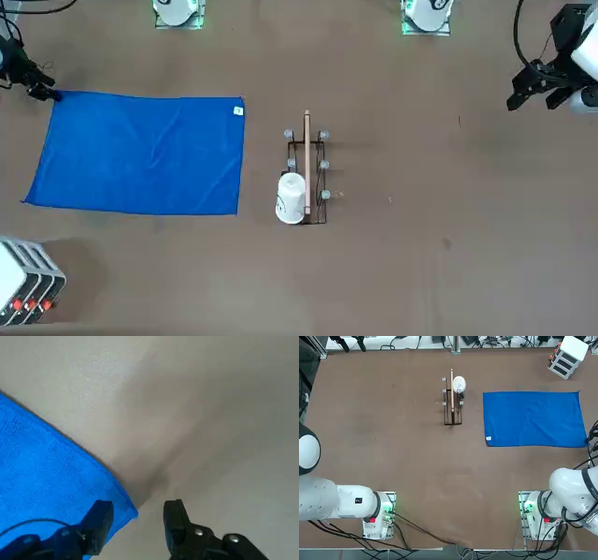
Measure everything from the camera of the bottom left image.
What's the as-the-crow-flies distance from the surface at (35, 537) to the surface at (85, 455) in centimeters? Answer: Around 7.9 cm.
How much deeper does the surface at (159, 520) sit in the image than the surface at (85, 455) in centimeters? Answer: Around 2.7 cm.
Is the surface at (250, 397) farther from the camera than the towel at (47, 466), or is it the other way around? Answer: The towel at (47, 466).
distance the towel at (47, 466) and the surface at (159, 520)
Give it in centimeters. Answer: Around 12.0 cm.
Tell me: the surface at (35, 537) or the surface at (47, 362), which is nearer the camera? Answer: The surface at (35, 537).
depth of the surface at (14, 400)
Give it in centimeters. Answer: Around 14.6 cm.
